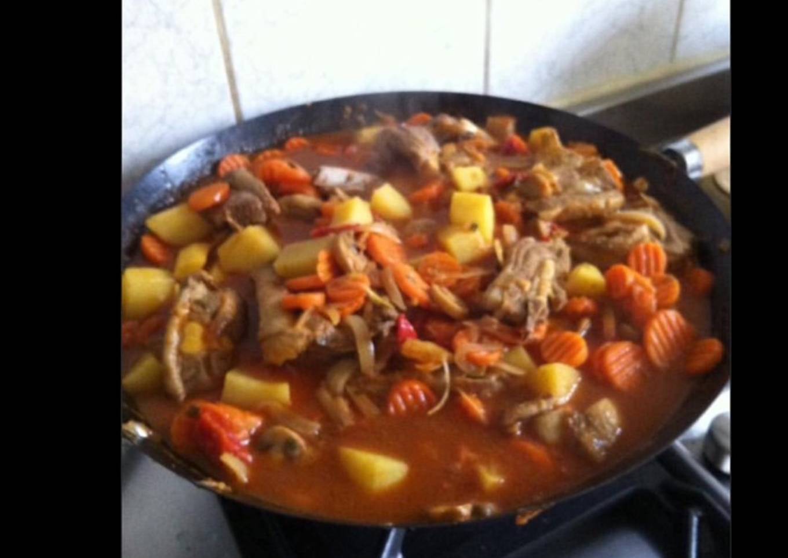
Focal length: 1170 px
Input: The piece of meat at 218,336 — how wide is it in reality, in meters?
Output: 0.035 m
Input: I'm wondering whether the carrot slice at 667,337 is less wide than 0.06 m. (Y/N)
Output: Y
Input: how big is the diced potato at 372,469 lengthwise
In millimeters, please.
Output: 32 mm
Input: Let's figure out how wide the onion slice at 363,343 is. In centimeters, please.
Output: 0.9 cm
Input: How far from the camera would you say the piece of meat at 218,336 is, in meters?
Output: 0.617 m
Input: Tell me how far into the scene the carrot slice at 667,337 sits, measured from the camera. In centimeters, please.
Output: 62.8 cm
